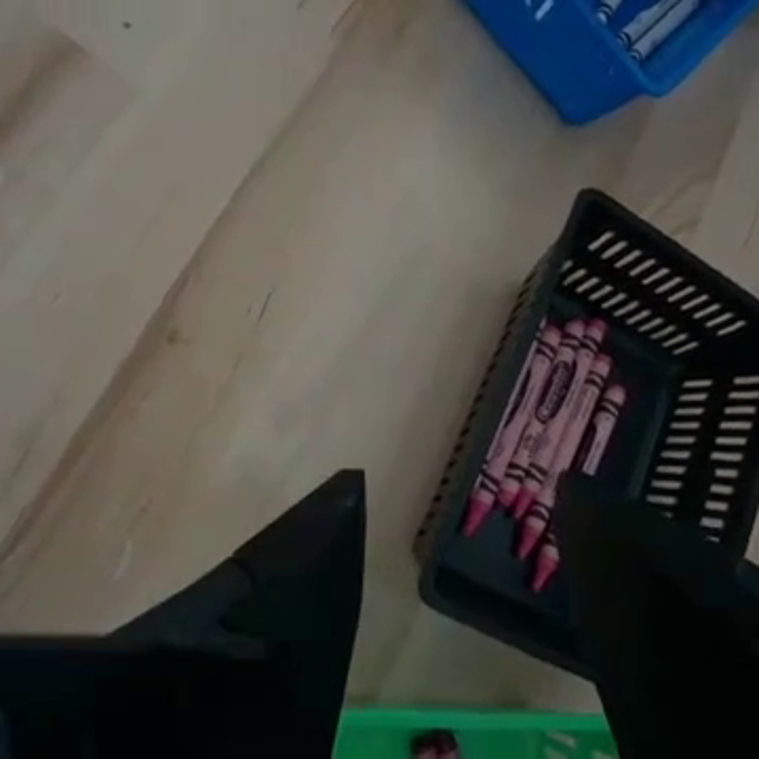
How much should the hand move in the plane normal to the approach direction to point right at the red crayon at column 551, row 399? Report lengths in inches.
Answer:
The in-plane displacement from the gripper axis to the red crayon at column 551, row 399 amounts to 2.0 inches to the right and 1.8 inches down.
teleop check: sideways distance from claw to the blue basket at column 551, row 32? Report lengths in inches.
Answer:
Approximately 1.9 inches to the right.
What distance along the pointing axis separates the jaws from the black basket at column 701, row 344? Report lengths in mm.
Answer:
Approximately 183 millimetres.
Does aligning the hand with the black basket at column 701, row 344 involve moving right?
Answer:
yes
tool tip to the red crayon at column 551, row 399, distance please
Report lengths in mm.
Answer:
approx 177 millimetres
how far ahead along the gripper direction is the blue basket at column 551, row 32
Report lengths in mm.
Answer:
Something like 207 millimetres.
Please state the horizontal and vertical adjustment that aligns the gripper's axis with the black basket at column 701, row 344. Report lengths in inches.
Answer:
It's 4.6 inches to the right and 1.1 inches down in the gripper's frame.
